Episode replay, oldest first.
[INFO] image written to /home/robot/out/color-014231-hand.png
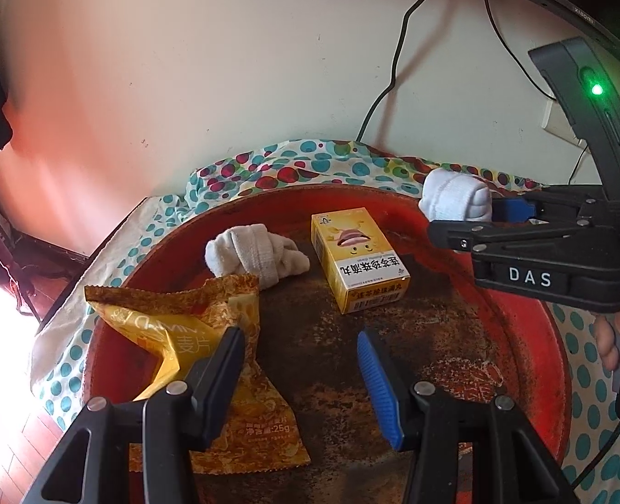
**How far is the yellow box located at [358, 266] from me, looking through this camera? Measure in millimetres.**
198

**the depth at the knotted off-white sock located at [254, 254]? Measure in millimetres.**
192

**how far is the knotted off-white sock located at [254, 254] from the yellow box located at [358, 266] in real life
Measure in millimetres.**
73

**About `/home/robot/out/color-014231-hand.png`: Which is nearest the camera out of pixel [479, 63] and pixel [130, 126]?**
pixel [479, 63]

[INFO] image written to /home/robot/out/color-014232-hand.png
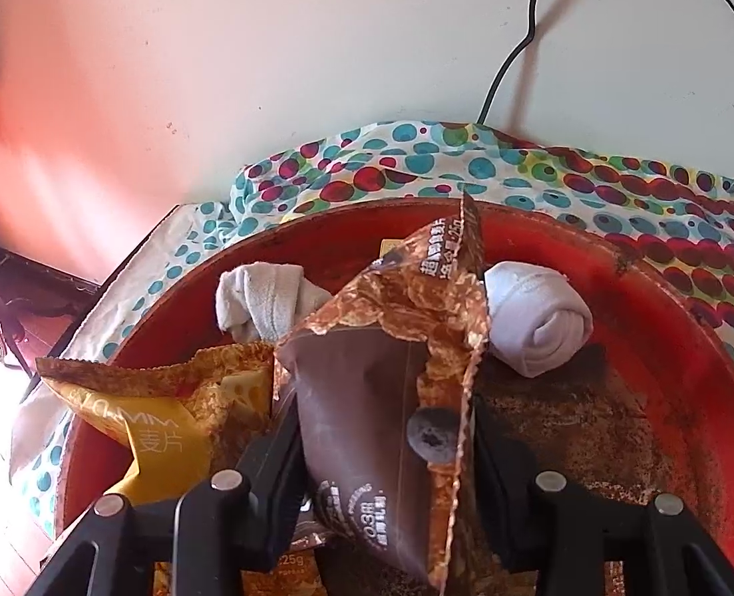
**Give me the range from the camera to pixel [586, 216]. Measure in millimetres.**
282

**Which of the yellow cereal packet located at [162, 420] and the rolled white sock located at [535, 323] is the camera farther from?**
rolled white sock

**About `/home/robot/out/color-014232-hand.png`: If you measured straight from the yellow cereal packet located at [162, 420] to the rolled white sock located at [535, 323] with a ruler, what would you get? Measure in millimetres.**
154

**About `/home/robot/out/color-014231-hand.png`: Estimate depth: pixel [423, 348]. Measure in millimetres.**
183

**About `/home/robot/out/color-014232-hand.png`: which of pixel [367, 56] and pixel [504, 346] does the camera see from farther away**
pixel [367, 56]

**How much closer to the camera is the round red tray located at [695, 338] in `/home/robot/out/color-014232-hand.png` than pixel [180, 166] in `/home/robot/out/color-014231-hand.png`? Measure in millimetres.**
360

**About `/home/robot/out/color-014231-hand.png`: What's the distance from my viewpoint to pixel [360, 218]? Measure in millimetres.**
238

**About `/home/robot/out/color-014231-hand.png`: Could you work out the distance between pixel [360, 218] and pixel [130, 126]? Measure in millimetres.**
542

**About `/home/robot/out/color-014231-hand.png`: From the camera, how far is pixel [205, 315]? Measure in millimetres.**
151

